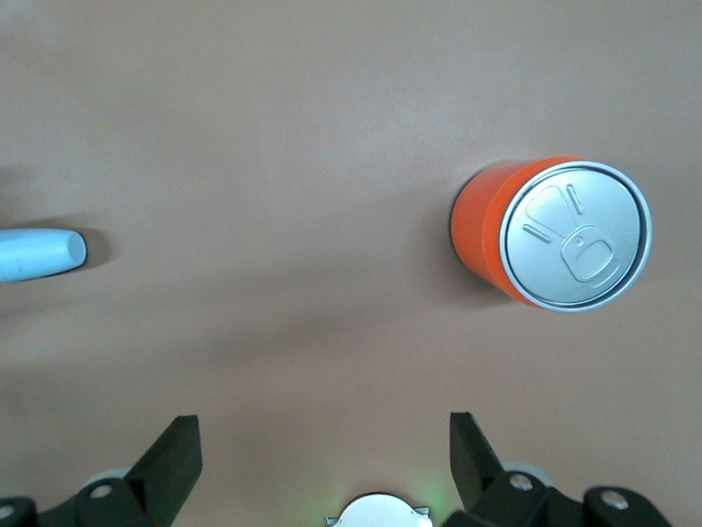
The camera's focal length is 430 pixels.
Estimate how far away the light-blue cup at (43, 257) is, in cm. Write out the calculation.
Real size: about 7.0 cm
Opposite edges: (43, 228), (43, 276)
Size in pixels = 276 - 228 = 48 px
Depth = focal length * real size / size in pixels = 430 * 7.0 / 48 = 62.7 cm
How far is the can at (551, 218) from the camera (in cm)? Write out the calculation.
Real size: about 16.7 cm
Opposite edges: (551, 157), (551, 310)
Size in pixels = 310 - 157 = 153 px
Depth = focal length * real size / size in pixels = 430 * 16.7 / 153 = 46.9 cm
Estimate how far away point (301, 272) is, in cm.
67.0
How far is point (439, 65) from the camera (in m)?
0.61
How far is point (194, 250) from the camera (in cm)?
66.5
